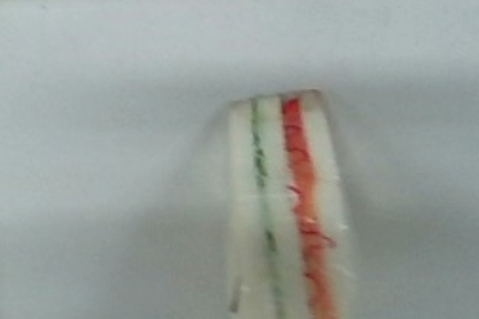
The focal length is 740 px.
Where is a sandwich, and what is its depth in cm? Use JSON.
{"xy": [287, 242], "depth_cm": 34.5}
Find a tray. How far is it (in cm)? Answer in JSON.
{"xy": [80, 242], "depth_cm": 41.7}
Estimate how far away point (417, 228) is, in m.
0.405
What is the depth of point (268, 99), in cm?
39.0
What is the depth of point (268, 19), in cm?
38.2
